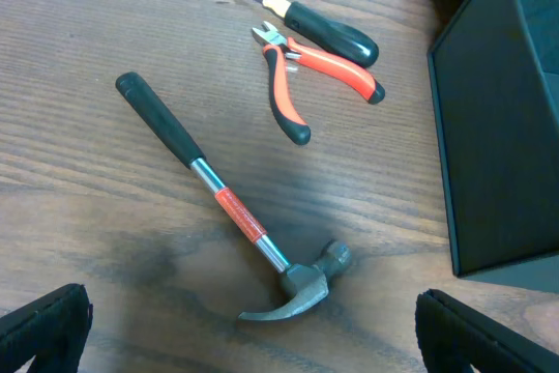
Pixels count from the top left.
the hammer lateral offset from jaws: Right: 25 millimetres.
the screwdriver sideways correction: Right: 60 millimetres.
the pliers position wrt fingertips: Right: 19 millimetres, then up: 56 millimetres, then forward: 192 millimetres.
